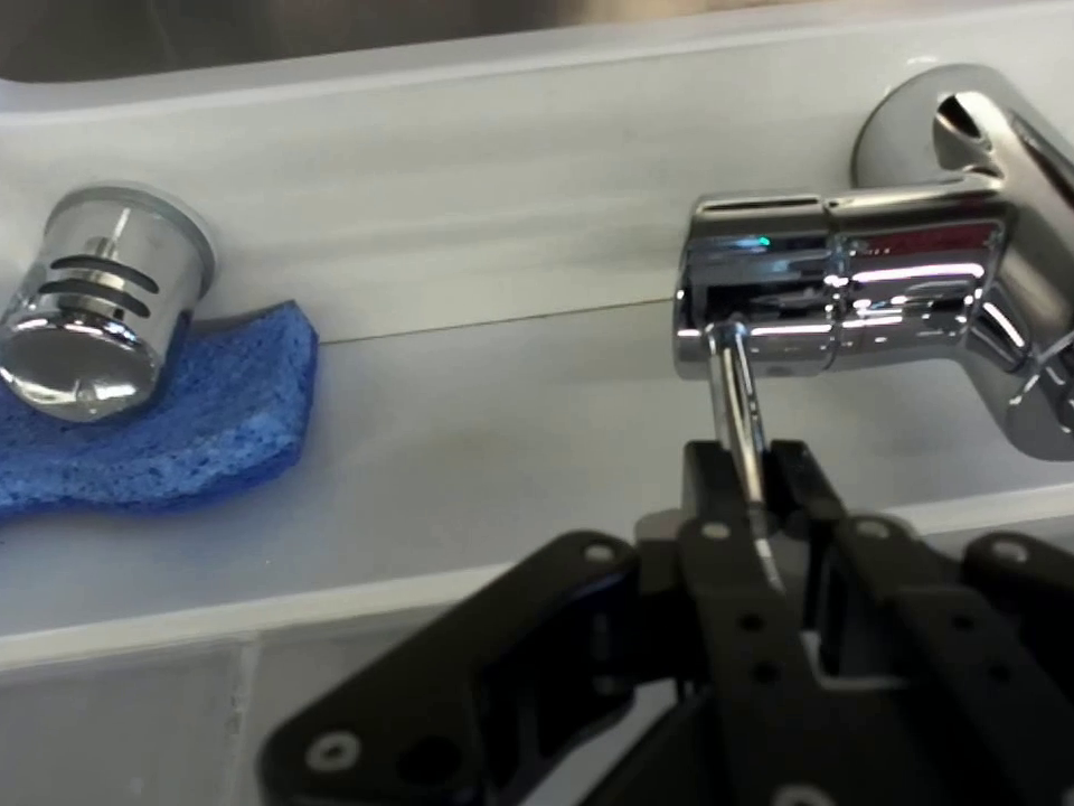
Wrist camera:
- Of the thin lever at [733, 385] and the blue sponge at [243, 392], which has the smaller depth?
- Should be the thin lever.
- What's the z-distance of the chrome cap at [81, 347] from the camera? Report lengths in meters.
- 0.208 m.
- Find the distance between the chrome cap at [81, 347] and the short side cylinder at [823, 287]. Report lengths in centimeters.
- Around 18.7 cm.
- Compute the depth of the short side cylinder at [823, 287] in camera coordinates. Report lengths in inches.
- I'd say 7.9 in.
